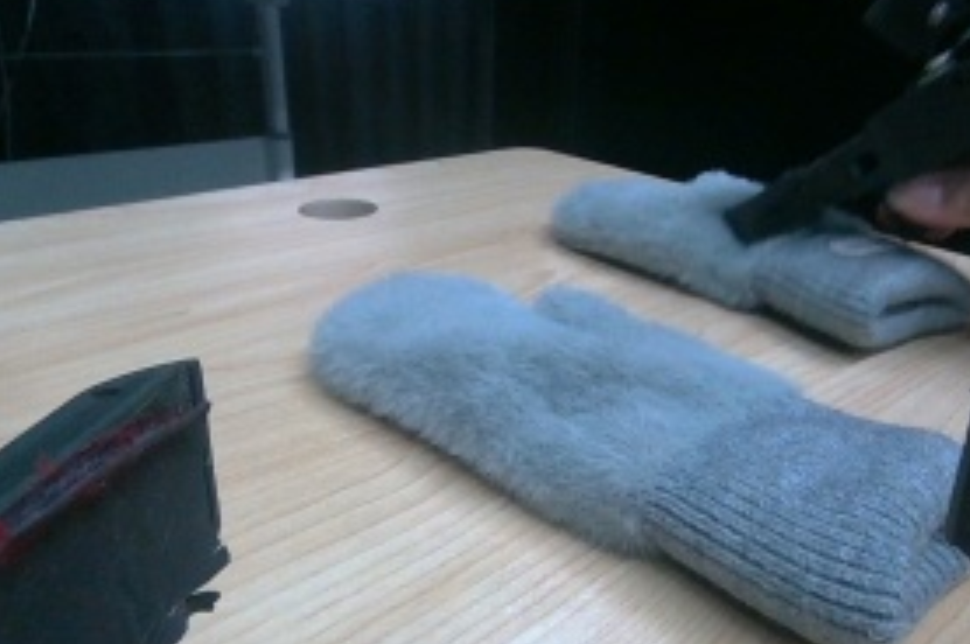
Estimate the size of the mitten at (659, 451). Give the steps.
Physical span ≈ 21.2 cm
Edge pixels: (325, 316), (961, 573)
Span in pixels = √((961 - 325)² + (573 - 316)²) = 686 px
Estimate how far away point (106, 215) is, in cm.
46.2
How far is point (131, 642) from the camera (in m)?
0.073
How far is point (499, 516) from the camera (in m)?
0.214
